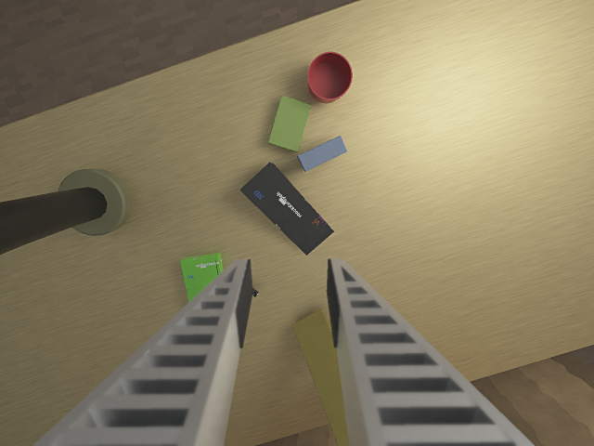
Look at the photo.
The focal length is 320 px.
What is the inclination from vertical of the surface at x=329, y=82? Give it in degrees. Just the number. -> 90
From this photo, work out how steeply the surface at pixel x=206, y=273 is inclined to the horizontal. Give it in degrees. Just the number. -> 0
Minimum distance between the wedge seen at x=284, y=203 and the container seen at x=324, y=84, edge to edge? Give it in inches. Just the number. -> 3.8
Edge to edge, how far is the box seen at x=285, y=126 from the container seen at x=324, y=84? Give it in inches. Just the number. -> 0.4
